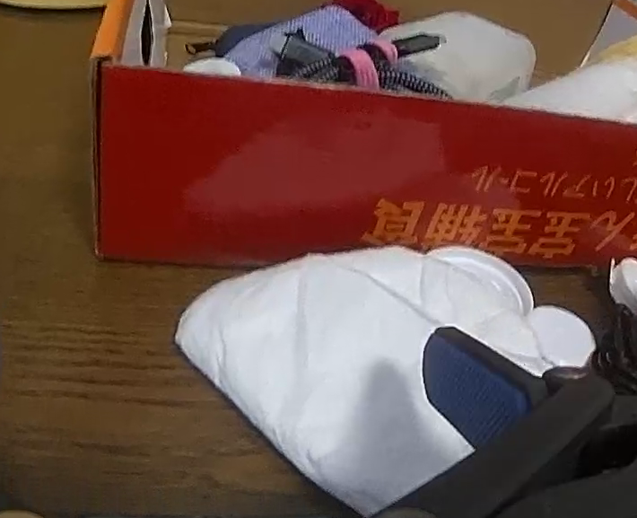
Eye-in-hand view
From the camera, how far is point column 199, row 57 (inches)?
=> Point column 199, row 57 sits about 14.2in away.
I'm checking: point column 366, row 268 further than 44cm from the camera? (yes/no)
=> No
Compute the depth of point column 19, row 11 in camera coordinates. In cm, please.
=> Around 38.4cm.
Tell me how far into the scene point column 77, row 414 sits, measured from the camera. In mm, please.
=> Looks like 166mm.
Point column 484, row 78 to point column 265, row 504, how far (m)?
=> Somewhere around 0.245m.
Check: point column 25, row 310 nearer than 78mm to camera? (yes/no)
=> No
